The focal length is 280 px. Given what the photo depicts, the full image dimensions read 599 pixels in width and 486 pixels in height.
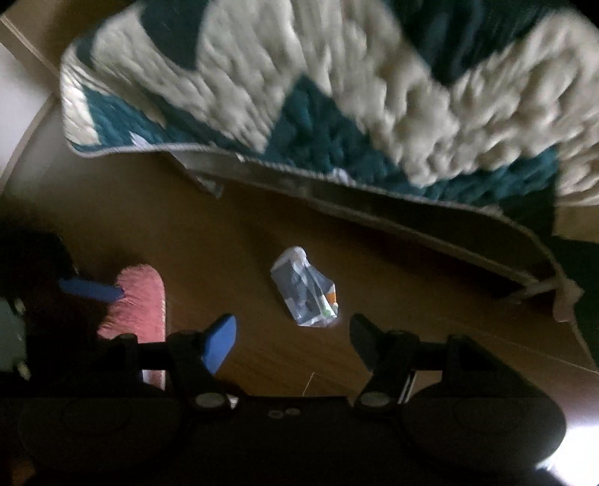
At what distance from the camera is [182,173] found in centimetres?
55.7

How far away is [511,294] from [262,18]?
0.441 metres

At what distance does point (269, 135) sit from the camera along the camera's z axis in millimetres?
196

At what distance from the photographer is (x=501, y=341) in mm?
326

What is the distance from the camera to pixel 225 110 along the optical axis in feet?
0.580

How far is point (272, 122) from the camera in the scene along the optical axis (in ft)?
0.581

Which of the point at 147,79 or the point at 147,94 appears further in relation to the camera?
the point at 147,94

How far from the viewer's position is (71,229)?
2.049ft

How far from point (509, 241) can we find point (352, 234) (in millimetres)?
238

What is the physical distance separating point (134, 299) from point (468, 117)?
490 mm

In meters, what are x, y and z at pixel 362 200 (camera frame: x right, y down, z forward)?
(0.079, -0.062, 0.314)

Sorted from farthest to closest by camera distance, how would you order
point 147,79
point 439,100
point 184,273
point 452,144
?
point 184,273, point 147,79, point 452,144, point 439,100

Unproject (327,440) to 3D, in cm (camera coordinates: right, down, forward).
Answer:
(0.6, 3.6, 4.4)

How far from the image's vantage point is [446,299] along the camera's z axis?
0.367 metres

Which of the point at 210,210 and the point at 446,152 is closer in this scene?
the point at 446,152

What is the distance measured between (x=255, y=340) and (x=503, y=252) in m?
0.369

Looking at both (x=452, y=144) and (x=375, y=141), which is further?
(x=375, y=141)

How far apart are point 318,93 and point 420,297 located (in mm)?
333

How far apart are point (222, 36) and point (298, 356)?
393 mm

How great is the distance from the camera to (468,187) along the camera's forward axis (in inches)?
6.49

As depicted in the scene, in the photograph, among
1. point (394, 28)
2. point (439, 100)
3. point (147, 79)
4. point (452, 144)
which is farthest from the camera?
point (147, 79)

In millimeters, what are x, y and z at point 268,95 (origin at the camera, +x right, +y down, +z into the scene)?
(-16, -97, 150)

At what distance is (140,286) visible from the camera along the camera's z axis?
1.398 feet
